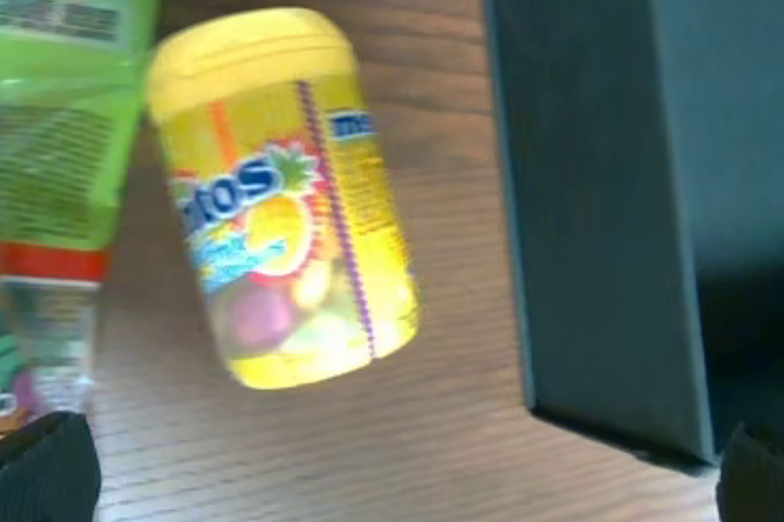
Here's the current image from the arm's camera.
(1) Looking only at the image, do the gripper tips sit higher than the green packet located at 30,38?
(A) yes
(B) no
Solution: B
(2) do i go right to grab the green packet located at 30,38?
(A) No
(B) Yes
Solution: A
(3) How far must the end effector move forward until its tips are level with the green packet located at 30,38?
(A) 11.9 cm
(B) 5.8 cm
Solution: A
